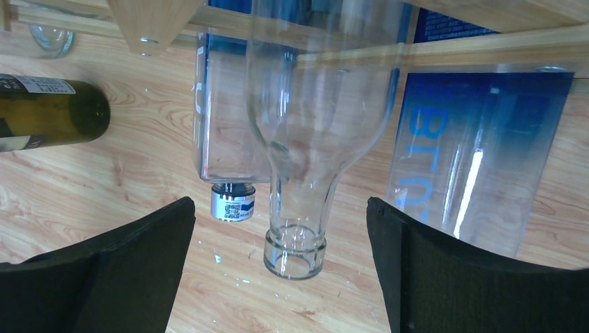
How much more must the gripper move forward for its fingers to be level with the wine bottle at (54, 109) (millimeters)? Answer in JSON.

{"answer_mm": 154}

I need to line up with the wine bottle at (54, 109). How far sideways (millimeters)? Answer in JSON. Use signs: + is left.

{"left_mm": 235}

